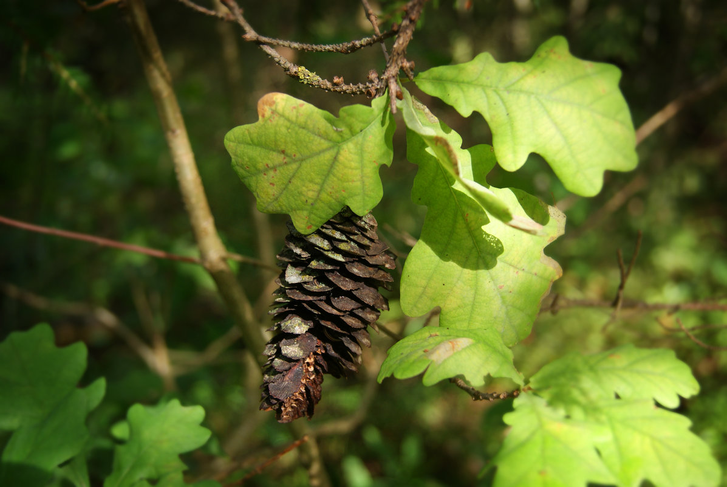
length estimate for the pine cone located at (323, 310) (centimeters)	9.3
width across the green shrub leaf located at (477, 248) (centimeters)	7.2
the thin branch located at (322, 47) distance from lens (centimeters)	21.8
